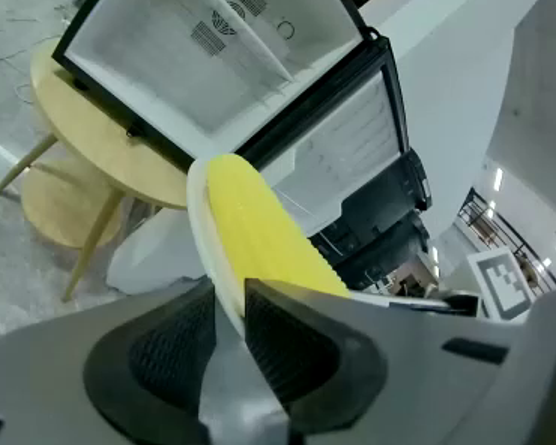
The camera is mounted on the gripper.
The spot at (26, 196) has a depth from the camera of 16.4 in.
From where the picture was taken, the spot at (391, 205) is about 44.9 in away.
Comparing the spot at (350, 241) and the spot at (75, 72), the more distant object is the spot at (350, 241).
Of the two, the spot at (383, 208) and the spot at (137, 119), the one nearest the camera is the spot at (137, 119).
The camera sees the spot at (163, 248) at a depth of 28.7 in.
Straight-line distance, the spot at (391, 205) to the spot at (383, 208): 1.7 in.
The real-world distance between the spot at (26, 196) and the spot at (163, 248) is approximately 19.0 in.
